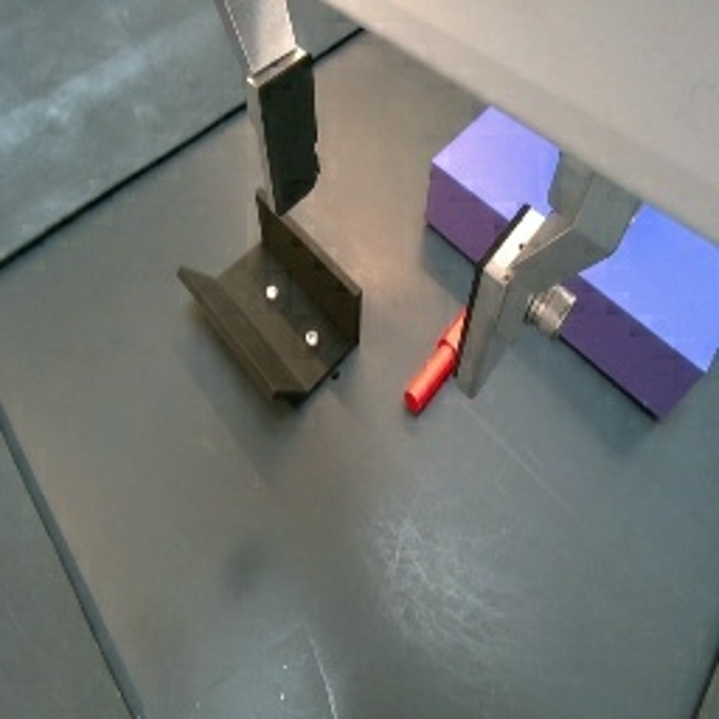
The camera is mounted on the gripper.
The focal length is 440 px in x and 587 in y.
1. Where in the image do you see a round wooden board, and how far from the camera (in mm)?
I can't find the round wooden board in this picture.
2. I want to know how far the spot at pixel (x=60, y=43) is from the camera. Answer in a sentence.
The distance between the lens and the spot at pixel (x=60, y=43) is 406 mm.
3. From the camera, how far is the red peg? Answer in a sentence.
The estimated depth of the red peg from the camera is 327 mm.
